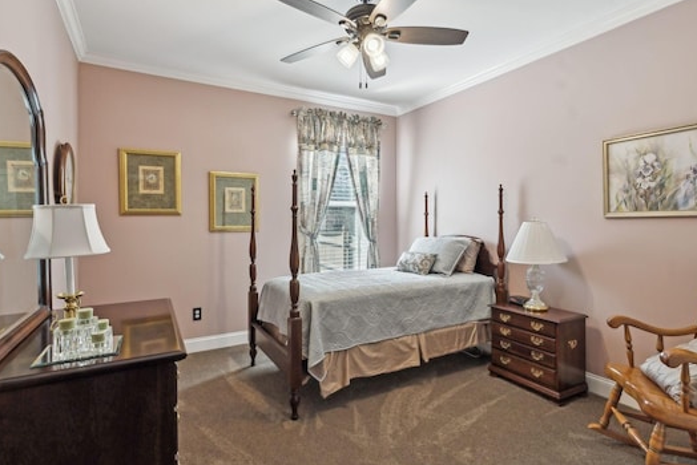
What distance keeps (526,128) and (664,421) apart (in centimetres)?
241

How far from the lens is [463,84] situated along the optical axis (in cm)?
400

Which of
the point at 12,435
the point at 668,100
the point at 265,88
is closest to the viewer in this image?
the point at 12,435

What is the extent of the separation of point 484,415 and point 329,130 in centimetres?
321

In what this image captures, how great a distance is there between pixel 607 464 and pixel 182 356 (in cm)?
221

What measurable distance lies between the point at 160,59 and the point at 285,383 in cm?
300

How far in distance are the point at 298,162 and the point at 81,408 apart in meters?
3.33

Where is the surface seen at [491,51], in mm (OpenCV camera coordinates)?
(1225, -1557, 3294)

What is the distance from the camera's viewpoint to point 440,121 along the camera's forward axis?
14.2 ft

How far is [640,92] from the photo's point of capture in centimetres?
262

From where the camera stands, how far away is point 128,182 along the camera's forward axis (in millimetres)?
3512

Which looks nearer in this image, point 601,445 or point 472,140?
point 601,445

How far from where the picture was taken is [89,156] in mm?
3369

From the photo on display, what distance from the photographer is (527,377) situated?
2.92m

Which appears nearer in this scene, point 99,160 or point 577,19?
point 577,19

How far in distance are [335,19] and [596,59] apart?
2018 millimetres

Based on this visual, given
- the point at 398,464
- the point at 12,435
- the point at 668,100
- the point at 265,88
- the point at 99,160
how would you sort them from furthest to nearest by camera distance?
1. the point at 265,88
2. the point at 99,160
3. the point at 668,100
4. the point at 398,464
5. the point at 12,435

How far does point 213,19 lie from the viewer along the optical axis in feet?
9.06

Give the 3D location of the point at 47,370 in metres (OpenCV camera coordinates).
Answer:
(-0.94, 0.43, 1.20)

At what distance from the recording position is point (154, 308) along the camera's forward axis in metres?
2.08

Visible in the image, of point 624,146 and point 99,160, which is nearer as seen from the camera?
point 624,146

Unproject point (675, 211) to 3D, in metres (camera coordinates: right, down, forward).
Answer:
(2.07, -0.13, 2.45)

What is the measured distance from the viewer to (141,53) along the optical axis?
3.32 m
